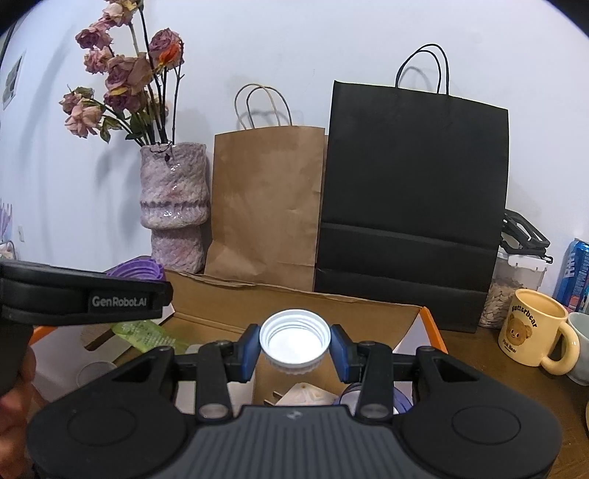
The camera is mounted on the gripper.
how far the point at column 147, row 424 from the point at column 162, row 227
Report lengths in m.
About 0.440 meters apart.
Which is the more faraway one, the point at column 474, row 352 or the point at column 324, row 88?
The point at column 324, row 88 is more distant.
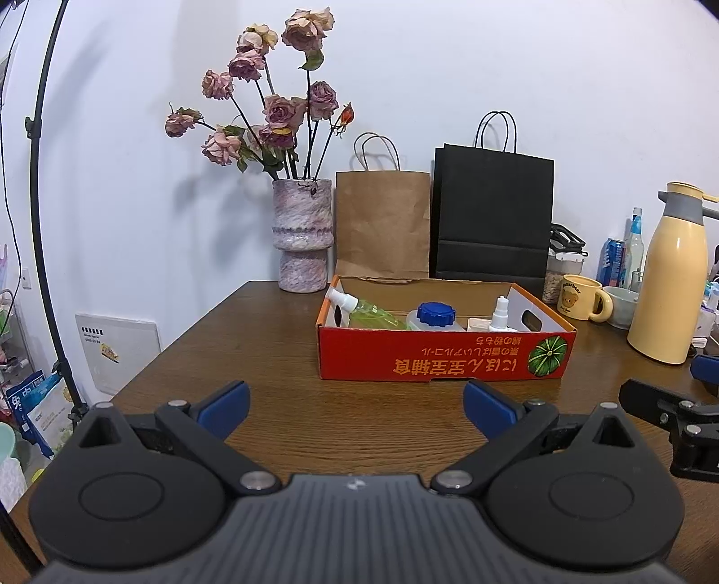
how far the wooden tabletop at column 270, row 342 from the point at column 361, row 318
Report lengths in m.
About 0.143 meters apart.
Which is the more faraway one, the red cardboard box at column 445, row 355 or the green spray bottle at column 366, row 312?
The green spray bottle is more distant.
